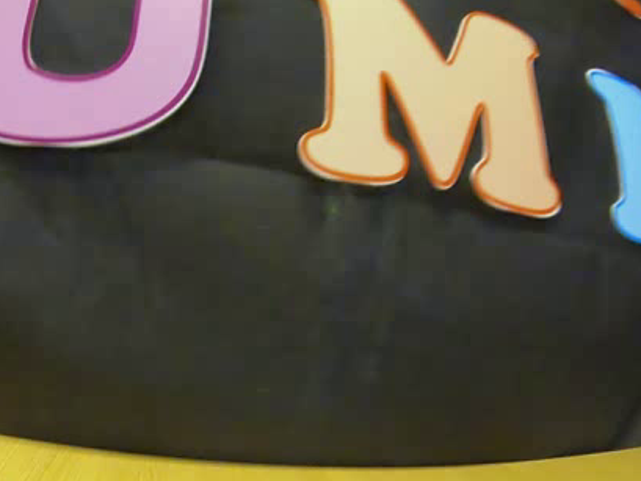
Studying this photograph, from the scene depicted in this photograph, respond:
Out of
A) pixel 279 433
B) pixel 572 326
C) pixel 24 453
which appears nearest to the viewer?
pixel 24 453

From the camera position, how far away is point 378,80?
51.5cm

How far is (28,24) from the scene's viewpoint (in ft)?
1.313

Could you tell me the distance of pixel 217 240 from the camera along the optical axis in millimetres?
455

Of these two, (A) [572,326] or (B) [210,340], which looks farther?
(A) [572,326]

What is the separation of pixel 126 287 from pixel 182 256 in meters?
0.062

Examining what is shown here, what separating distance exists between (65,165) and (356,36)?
0.342m

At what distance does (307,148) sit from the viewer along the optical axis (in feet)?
1.590

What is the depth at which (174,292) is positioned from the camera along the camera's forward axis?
17.38 inches

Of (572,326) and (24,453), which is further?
(572,326)

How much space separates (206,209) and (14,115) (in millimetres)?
209

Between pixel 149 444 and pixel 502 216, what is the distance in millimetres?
475

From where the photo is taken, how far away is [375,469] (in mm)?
513

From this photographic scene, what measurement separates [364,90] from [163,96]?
20.4cm

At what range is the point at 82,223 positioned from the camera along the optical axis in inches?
16.35

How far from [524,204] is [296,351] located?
1.098 feet

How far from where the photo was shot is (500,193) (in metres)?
0.557

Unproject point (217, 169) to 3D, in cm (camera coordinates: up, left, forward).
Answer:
(7.5, 9.2, 45.7)

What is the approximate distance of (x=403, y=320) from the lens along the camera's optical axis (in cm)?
51.5

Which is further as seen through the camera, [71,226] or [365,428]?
[365,428]

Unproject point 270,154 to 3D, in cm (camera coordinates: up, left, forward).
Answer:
(9.3, 4.4, 47.3)

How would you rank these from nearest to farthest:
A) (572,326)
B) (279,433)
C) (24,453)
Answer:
(24,453)
(279,433)
(572,326)

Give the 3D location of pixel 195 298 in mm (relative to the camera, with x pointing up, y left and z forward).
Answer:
(-60, 115, 447)
